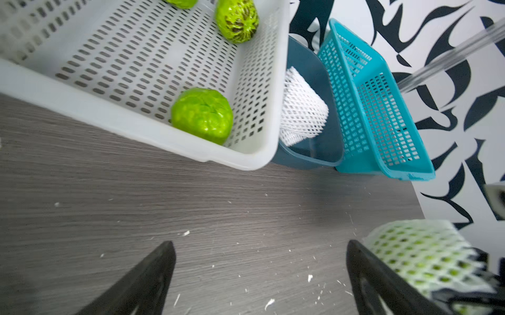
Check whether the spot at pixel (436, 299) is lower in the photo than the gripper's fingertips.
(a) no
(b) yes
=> b
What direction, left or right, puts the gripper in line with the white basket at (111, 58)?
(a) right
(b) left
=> b
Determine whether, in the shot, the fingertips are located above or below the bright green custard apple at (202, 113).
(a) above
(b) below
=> b
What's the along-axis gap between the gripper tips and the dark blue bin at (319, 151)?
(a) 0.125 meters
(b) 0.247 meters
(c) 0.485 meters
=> b
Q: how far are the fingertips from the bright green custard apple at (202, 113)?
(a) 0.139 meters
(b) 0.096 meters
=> a
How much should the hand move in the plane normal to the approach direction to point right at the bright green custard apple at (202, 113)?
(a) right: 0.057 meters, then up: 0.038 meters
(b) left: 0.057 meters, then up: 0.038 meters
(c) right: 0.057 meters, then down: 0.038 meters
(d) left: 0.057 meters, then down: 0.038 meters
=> b
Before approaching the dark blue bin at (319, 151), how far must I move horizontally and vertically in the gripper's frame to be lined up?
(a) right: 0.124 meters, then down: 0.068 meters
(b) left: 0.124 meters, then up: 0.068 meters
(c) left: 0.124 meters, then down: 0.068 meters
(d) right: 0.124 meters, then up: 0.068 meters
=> a
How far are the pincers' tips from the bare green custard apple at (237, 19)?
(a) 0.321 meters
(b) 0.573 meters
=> a
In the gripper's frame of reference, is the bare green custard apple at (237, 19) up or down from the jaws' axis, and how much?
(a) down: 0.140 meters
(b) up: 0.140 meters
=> b
